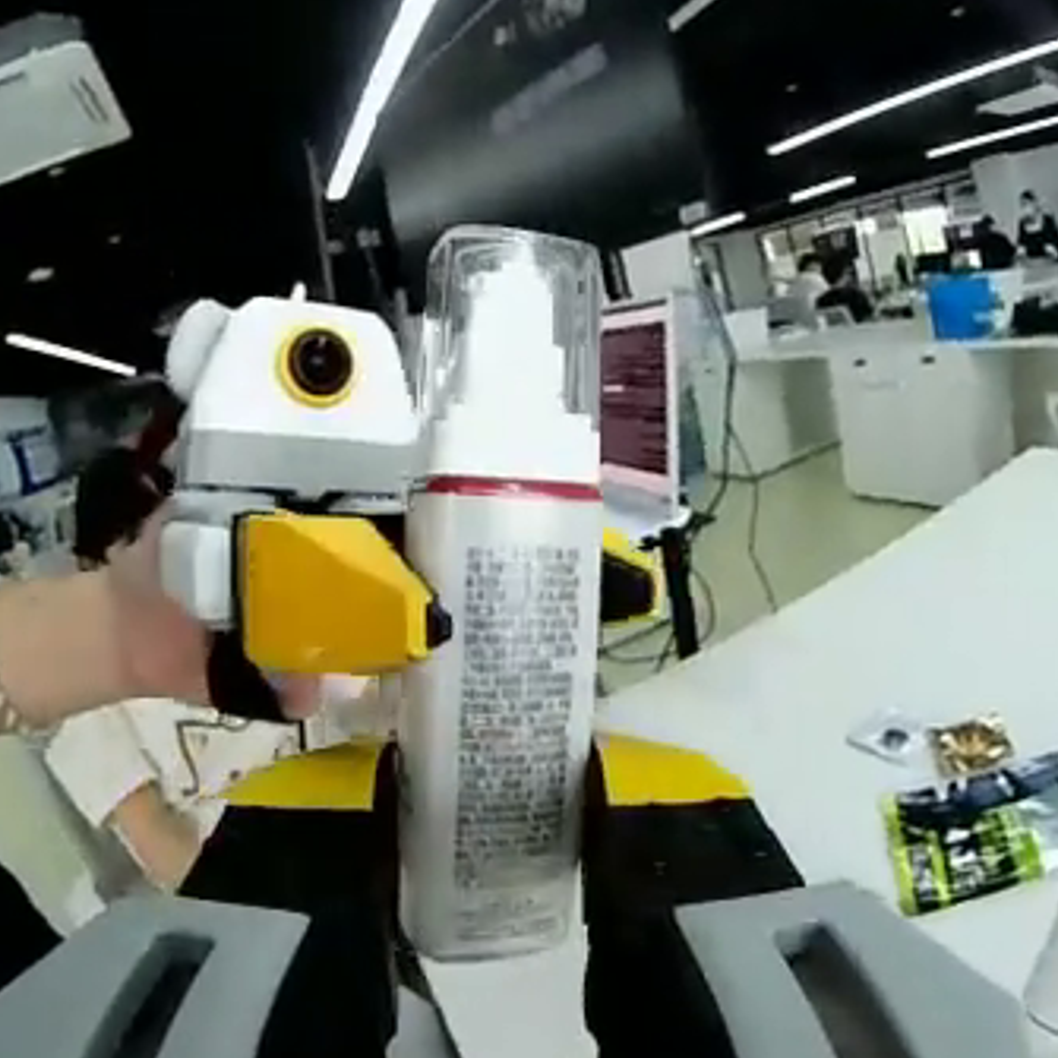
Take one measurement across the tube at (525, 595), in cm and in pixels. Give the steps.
True size ~ 2.3 cm
Endpoints: (436, 592), (597, 599)
Apparent size = sqrt((597 - 436)**2 + (599 - 592)**2) = 161 px
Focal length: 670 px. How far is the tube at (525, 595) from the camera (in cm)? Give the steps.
Depth = focal length * true size / apparent size = 670 * 2.3 / 161 = 9.6 cm
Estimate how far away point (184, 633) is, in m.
0.224
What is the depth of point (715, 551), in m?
2.833
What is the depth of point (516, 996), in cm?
29.6
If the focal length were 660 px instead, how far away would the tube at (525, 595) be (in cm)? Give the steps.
Depth = focal length * true size / apparent size = 660 * 2.3 / 161 = 9.4 cm
